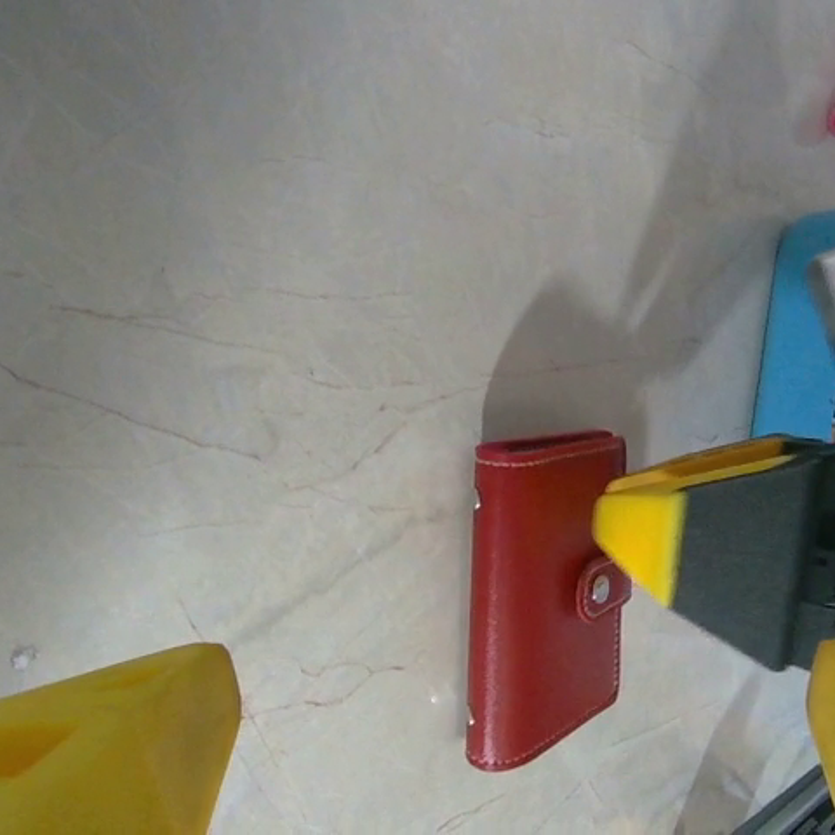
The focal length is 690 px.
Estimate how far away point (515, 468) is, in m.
0.211
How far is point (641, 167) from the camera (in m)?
0.272
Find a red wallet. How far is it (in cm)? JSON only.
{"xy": [550, 595], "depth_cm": 22.7}
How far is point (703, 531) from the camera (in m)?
0.192
